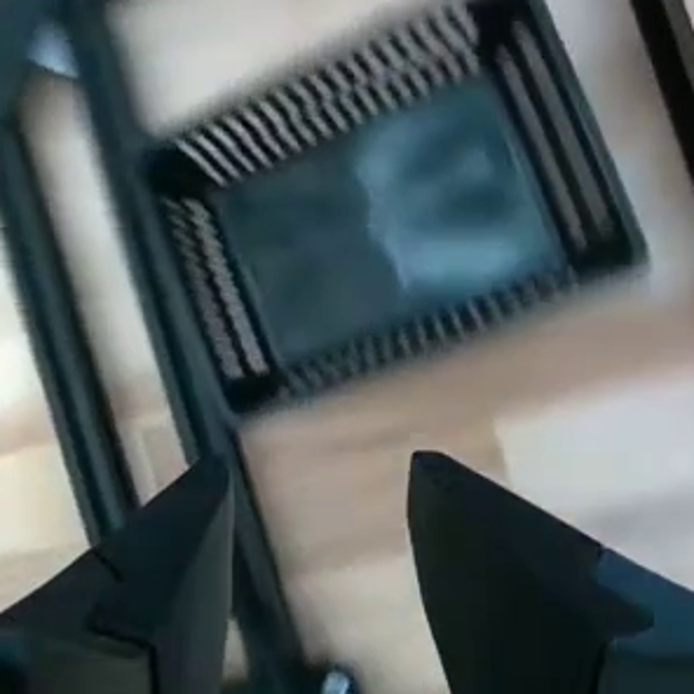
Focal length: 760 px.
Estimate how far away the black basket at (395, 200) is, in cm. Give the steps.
True size ≈ 16.9 cm
Edge pixels: (186, 283), (588, 115)
Size in pixels = √((588 - 186)² + (283 - 115)²) = 436 px
Depth = focal length · true size / size in pixels = 760 · 16.9 / 436 = 29.5 cm
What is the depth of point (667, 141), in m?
0.291
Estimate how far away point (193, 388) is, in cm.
32.8
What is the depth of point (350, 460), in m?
0.328
